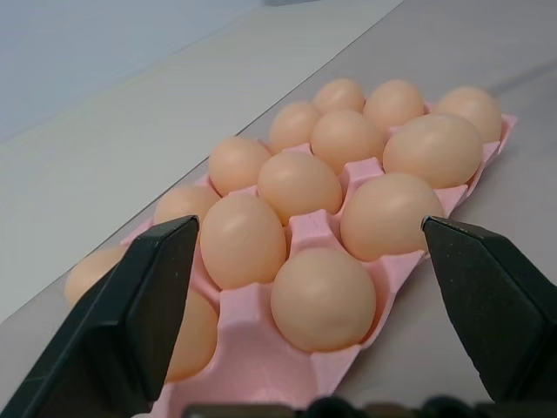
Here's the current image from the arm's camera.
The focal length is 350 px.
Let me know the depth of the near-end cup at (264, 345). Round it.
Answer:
around 12 centimeters
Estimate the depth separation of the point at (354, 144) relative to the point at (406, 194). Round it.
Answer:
around 5 centimeters
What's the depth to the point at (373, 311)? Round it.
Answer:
around 12 centimeters
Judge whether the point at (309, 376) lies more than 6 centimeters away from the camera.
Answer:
yes
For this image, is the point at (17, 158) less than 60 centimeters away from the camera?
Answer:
yes
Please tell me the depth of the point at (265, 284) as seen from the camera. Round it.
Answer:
around 14 centimeters
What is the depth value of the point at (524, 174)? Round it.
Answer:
around 19 centimeters
